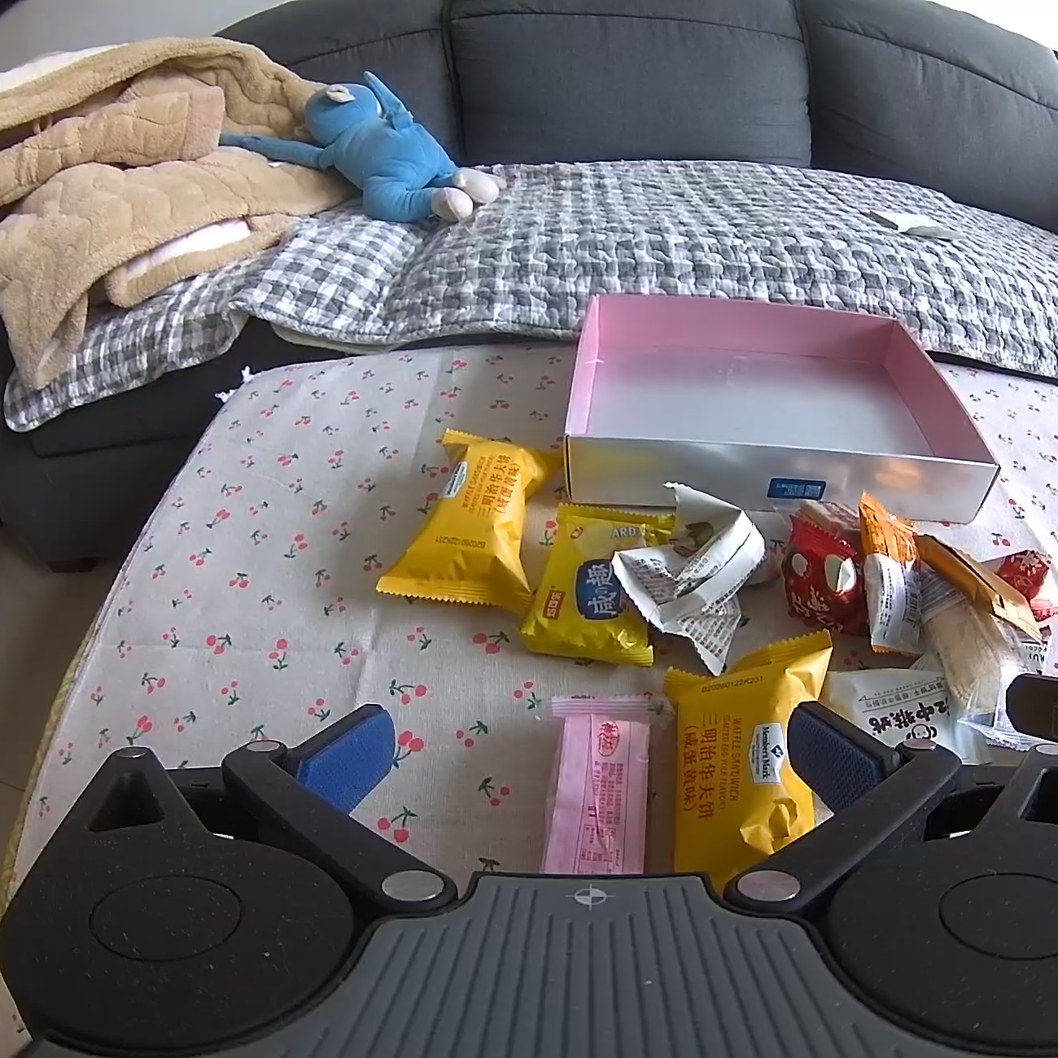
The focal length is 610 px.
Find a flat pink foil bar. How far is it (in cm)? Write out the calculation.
Pixel: (597, 785)
Edges: (555, 782), (649, 789)
Span in the image = √((649 - 555)² + (789 - 782)²) = 94 px
True span ≈ 3.4 cm
Distance from the camera = focal length × true span / span in the image = 610 × 3.4 / 94 = 22.1 cm
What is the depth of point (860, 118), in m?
0.72
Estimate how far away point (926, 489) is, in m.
0.31
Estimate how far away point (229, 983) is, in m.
0.04
